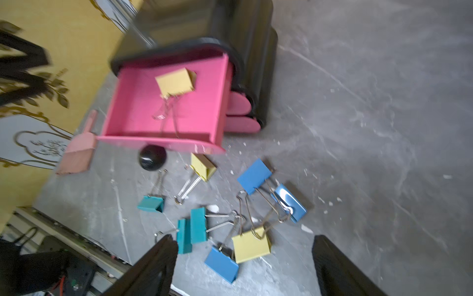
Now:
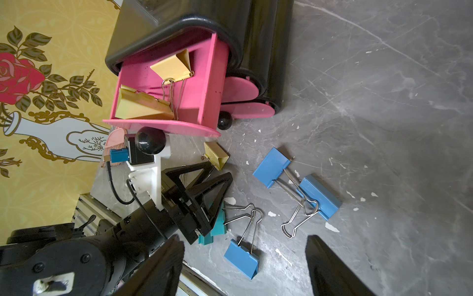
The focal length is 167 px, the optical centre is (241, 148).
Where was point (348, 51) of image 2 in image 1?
[318, 88]
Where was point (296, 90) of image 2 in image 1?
[277, 112]
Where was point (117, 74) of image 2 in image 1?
[118, 76]
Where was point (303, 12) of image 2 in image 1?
[284, 54]
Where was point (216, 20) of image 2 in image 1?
[229, 45]
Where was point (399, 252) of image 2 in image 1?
[359, 246]
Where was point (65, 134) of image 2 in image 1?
[14, 132]
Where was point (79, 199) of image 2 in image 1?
[14, 213]
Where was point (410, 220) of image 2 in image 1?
[365, 219]
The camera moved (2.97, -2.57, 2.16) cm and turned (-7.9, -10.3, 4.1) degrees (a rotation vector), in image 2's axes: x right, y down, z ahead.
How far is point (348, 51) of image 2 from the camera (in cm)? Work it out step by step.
Match in image 1: (318, 88)
Lens distortion: small, but non-square pixels can throw off triangulation
Depth ≈ 24.7 cm
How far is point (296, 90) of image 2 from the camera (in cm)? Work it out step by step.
Match in image 1: (277, 112)
Lens distortion: small
Corrected for the turn = (277, 112) rotated by (7.9, 10.3, -4.1) degrees = (309, 80)
Shift in x = 309 − 296 = 13 px
Pixels from centre = 309 − 241 = 68 px
Depth = (focal length × move right − pixels from centre × move ahead) ÷ shift = (167 × 2.97 − 68 × 2.16) ÷ 13 = (495.99 − 146.88) ÷ 13 = 349.11 ÷ 13 = 26.9 cm
